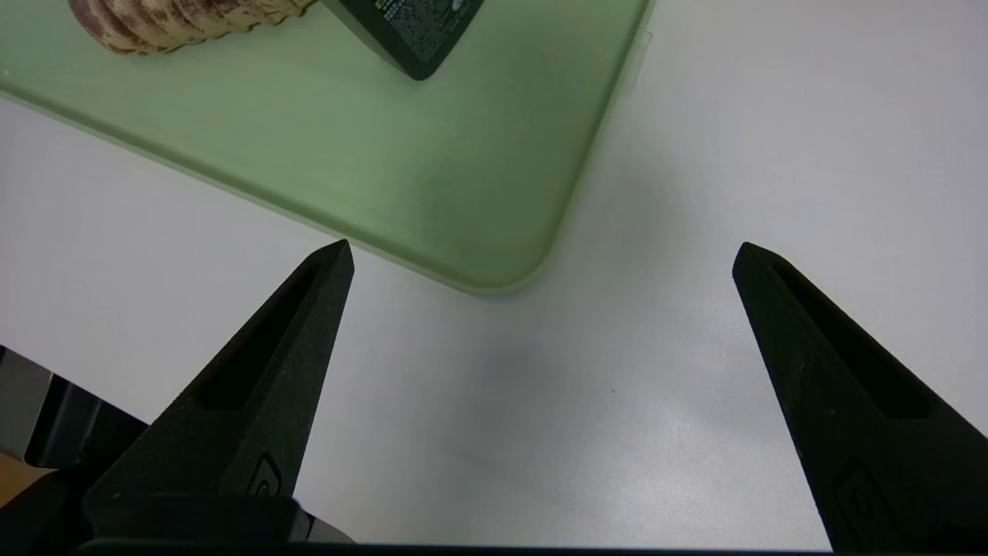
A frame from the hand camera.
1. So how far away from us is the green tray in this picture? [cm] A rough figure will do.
24 cm
